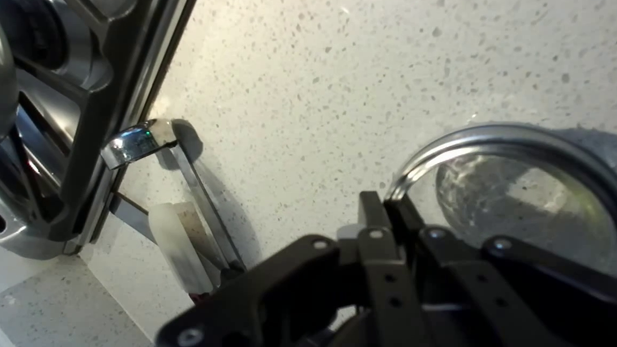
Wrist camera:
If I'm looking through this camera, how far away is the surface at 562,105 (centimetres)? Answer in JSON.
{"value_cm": 18.5}
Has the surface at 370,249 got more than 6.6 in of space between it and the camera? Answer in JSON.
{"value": false}
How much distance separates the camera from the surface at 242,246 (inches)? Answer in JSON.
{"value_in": 13.0}
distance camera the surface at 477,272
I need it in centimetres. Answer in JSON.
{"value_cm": 10.0}
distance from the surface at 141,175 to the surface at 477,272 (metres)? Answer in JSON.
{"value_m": 0.329}
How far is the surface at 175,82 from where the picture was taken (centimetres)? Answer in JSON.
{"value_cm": 30.2}
